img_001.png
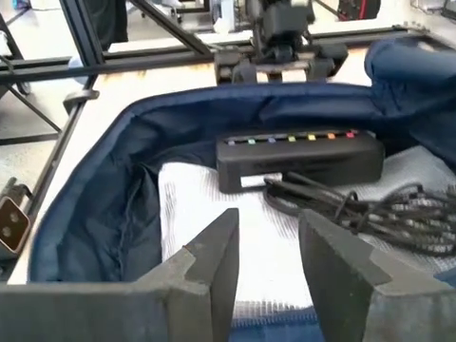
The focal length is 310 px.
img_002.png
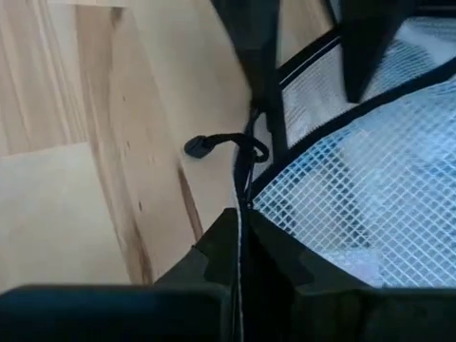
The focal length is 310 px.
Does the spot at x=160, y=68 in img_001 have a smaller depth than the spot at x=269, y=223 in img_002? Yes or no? no
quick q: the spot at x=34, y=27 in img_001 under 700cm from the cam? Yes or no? yes
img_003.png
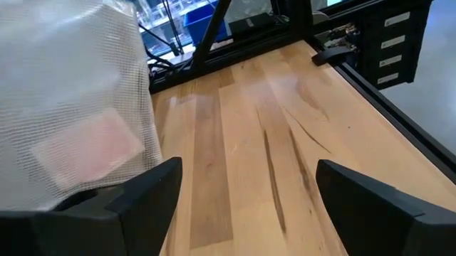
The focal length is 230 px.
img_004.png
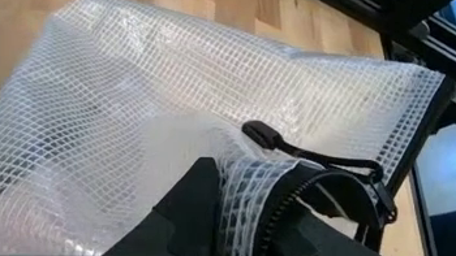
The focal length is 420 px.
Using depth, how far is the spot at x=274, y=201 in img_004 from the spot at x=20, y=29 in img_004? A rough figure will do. around 26cm
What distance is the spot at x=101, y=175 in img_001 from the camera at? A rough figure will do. around 31cm
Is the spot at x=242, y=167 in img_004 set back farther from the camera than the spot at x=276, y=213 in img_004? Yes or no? yes
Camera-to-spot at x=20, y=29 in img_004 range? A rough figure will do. around 27cm
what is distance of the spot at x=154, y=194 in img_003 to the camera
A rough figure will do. around 8cm
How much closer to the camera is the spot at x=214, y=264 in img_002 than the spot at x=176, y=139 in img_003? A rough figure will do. 30cm
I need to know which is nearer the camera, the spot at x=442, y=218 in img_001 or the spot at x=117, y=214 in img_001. the spot at x=442, y=218 in img_001
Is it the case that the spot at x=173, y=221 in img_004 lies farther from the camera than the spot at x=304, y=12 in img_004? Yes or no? no
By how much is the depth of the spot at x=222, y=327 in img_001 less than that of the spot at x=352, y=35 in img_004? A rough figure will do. 45cm
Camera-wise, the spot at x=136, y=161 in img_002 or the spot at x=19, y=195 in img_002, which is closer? the spot at x=19, y=195 in img_002
